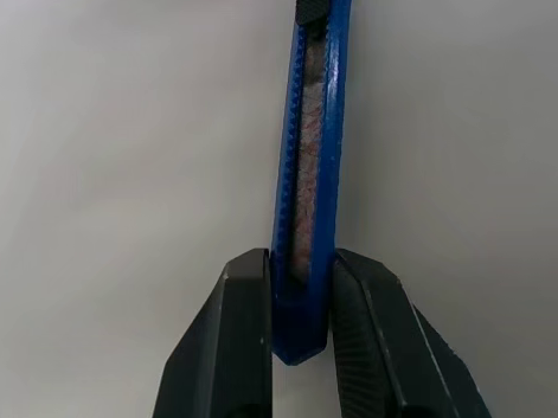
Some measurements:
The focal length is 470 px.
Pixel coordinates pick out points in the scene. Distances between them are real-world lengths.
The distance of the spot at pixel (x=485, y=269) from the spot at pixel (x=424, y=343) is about 2.8 centimetres.
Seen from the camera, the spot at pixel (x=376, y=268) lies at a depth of 8.4 centimetres.
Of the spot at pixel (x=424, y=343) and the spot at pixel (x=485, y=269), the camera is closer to the spot at pixel (x=424, y=343).
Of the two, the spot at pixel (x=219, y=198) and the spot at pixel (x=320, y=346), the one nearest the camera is the spot at pixel (x=320, y=346).
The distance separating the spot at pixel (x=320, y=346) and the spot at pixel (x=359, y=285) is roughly 1.9 centimetres.
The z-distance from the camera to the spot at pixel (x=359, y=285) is 7.7 centimetres.
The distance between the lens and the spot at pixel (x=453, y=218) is 9.1 centimetres.
